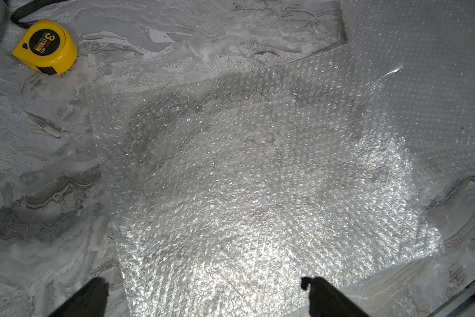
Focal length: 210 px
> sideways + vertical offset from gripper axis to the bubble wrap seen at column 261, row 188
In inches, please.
2.7 right / 2.2 down
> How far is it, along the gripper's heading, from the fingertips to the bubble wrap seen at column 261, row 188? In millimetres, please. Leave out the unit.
182
